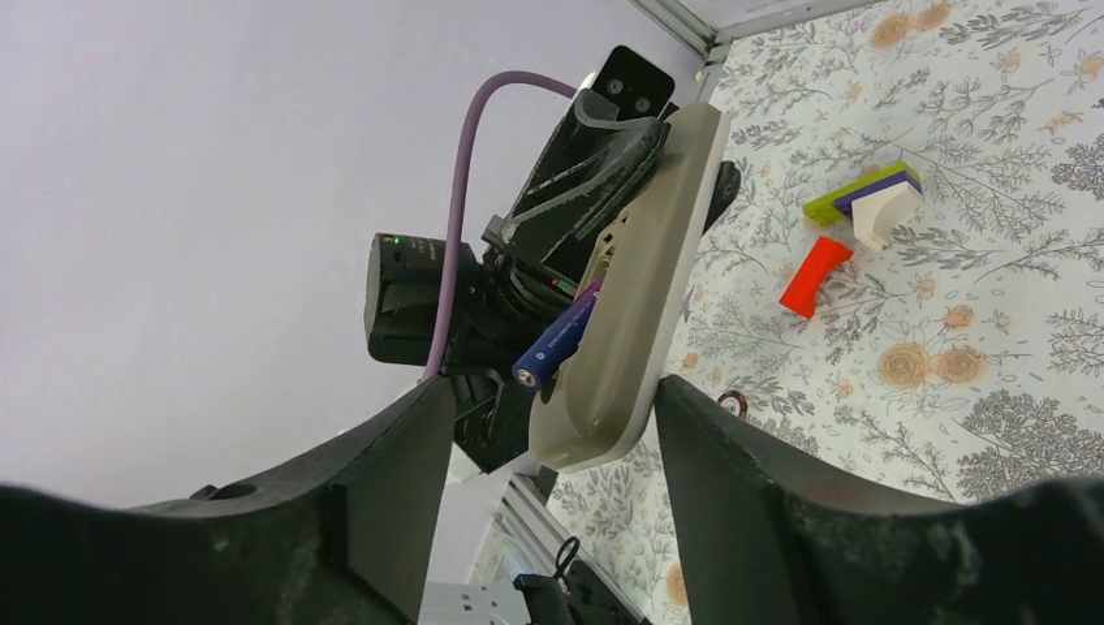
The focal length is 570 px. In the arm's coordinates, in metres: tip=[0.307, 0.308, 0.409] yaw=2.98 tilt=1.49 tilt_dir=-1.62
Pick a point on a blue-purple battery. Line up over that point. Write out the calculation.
Blue-purple battery: pixel (538, 363)
Going straight down, the gripper lands at: (565, 391)
Error right in the image ≈ -0.009 m
Error up in the image ≈ 0.012 m
Image right, in the arm's axes = (cos(yaw), sin(yaw)) = (cos(2.98), sin(2.98)) = (-0.987, 0.161)
Image up, in the arm's axes = (-sin(yaw), cos(yaw)) = (-0.161, -0.987)
Move = error right * image right + error up * image up = -0.009 * (-0.987, 0.161) + 0.012 * (-0.161, -0.987) = (0.007, -0.013) m
Goal = tip + move = (0.307, 0.308) + (0.007, -0.013) = (0.314, 0.295) m
Length of the move = sqrt(0.007^2 + (-0.013)^2) = 0.015 m
Lined up before moving (within 0.02 m)? 0.015 < 0.02, so yes
